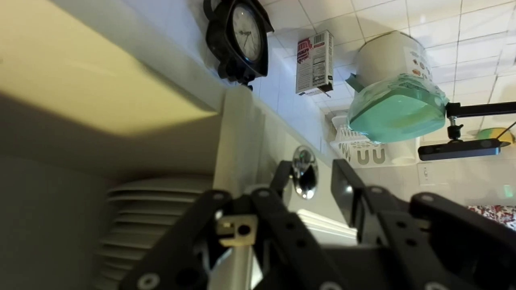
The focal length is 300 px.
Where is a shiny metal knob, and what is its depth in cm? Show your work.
Position in the image: (305, 171)
Edge pixels: (304, 145), (306, 199)
Size in the image = sqrt((306 - 304)^2 + (199 - 145)^2) = 54 px
True size ≈ 3.0 cm
Depth = focal length * true size / size in the image = 300 * 3.0 / 54 = 16.7 cm
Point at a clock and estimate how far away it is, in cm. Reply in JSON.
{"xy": [239, 25], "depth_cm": 65.2}
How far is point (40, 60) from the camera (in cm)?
12.3
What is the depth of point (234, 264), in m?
0.13
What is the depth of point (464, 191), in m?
1.35
